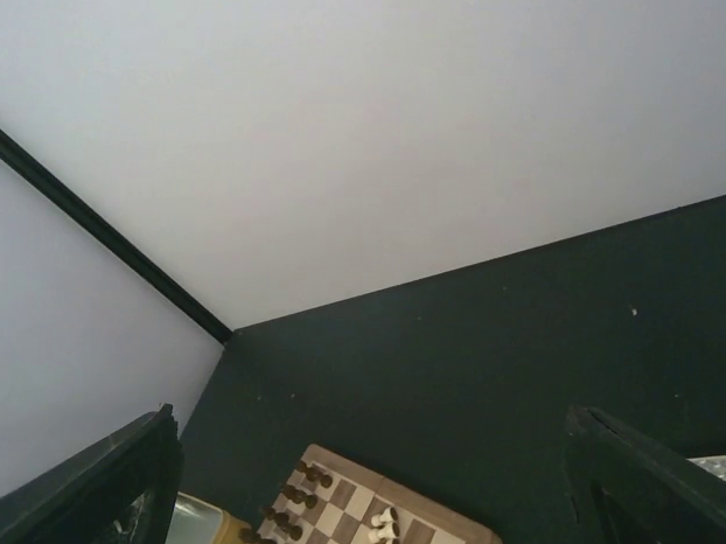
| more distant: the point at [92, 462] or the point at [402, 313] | the point at [402, 313] |
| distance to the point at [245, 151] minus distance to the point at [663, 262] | 16.8 cm |
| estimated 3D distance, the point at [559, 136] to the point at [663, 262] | 19.8 cm |
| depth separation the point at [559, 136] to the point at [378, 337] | 15.9 cm |
